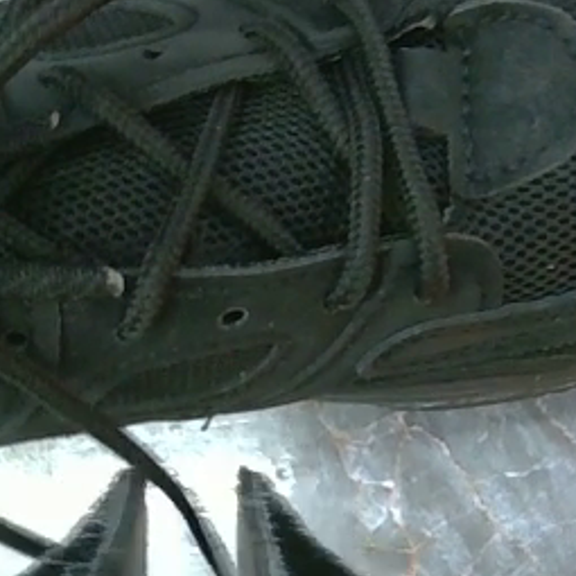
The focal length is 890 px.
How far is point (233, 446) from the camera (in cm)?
22.1
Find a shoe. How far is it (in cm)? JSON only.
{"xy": [475, 147], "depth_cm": 13.2}
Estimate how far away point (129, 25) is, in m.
0.139
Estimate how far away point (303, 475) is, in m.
0.217
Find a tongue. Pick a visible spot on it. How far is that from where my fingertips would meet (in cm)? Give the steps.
Where the fingertips would meet: at (192, 500), depth ≈ 14.9 cm
Tongue: at (511, 86), depth ≈ 13.1 cm
Forward = object depth − fingertip depth = 13.1 − 14.9 = -1.8 cm
Right of the fingertips ≈ 4.8 cm
Down from the fingertips ≈ -6.4 cm
Total distance = √(forward² + right² + down²) = √((-1.8)² + 4.8² + (-6.4)²) = 8.2 cm
